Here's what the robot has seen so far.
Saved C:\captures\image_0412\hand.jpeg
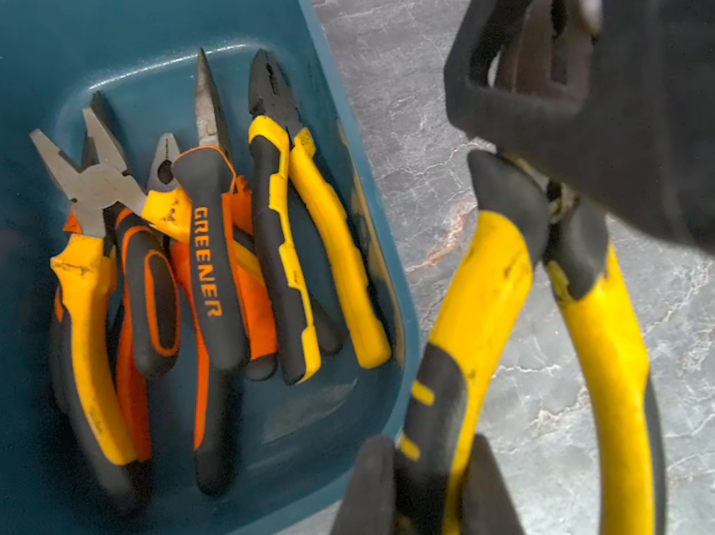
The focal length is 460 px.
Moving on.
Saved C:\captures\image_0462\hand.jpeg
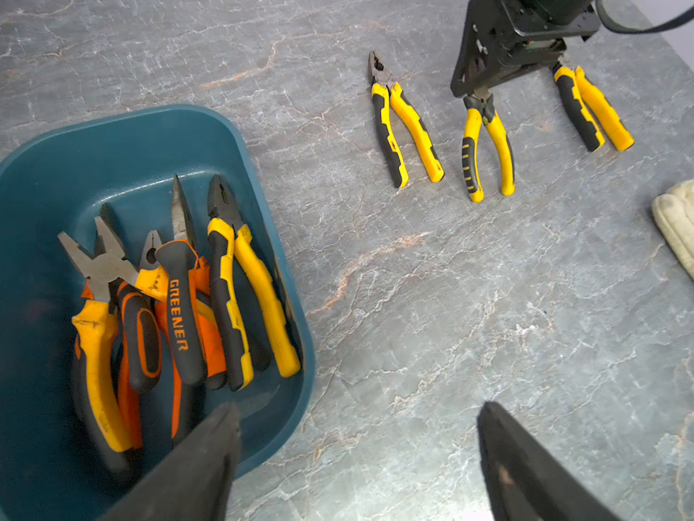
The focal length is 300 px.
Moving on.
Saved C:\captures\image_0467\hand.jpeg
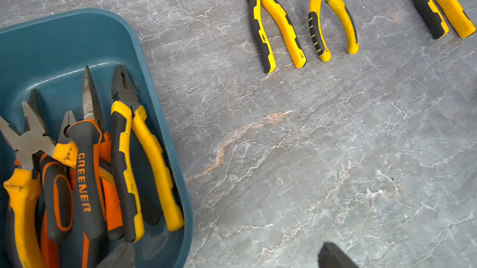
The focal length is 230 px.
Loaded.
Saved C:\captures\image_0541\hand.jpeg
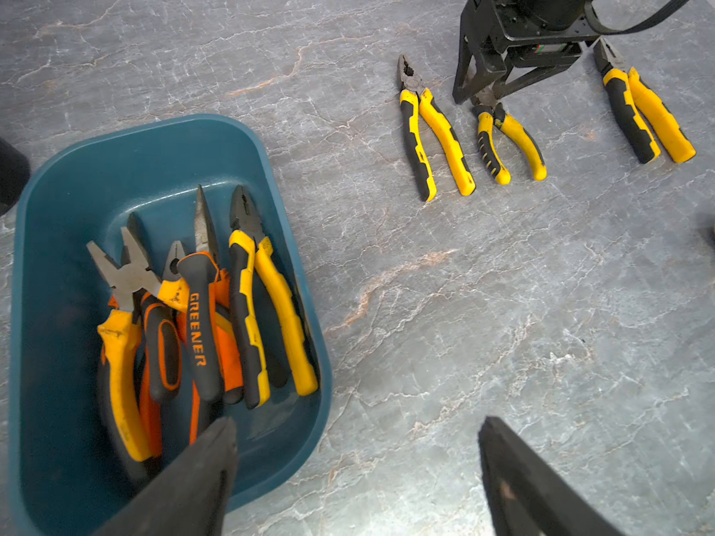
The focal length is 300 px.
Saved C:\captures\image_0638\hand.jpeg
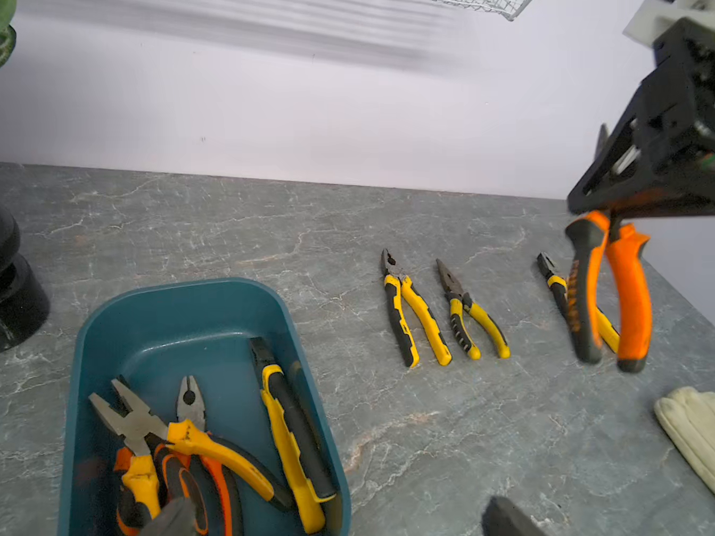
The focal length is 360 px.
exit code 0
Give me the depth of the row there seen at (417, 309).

~0.436 m

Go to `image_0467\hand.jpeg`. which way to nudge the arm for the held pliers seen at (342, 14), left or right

right

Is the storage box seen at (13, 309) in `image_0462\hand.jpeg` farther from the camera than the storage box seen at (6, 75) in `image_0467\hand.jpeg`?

no

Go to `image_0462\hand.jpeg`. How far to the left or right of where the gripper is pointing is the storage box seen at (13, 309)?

0.201 m left

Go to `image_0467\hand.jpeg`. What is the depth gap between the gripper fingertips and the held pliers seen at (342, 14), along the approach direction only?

~0.255 m

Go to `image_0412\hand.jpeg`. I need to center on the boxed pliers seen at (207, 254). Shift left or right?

left

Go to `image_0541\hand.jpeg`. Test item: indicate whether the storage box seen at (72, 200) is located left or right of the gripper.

left

